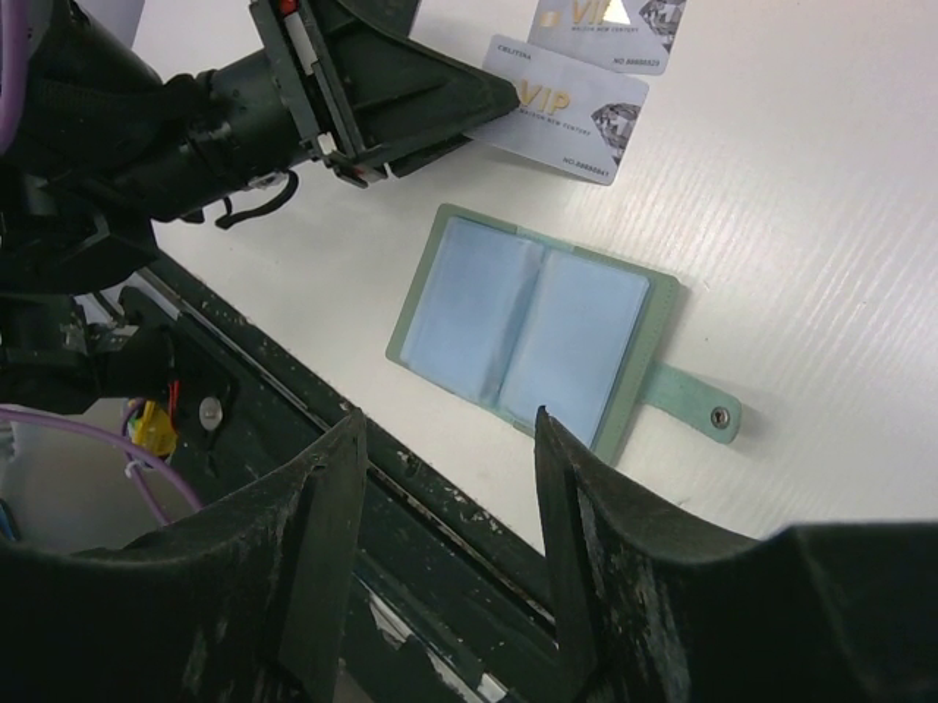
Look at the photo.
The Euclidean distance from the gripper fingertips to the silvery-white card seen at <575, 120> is 23 cm.
